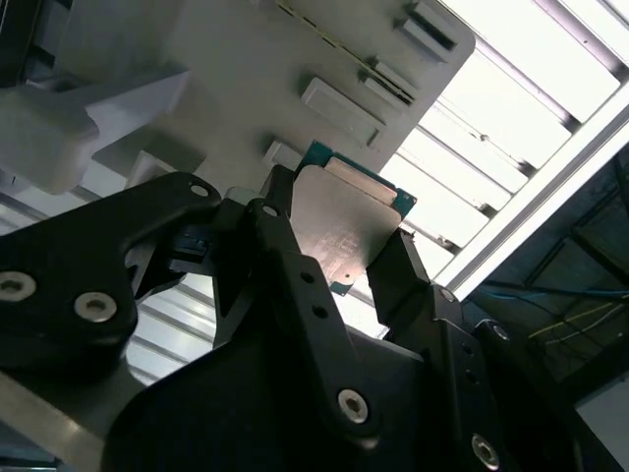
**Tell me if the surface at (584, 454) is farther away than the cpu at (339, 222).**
No

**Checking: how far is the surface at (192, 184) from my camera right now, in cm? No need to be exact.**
Approx. 11 centimeters

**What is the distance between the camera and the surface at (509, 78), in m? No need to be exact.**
Approx. 0.25 meters

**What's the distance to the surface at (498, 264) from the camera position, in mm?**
Approx. 317 millimeters

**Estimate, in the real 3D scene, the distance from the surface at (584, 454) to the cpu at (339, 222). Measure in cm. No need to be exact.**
Approx. 9 centimeters

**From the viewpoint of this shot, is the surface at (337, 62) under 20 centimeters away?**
No

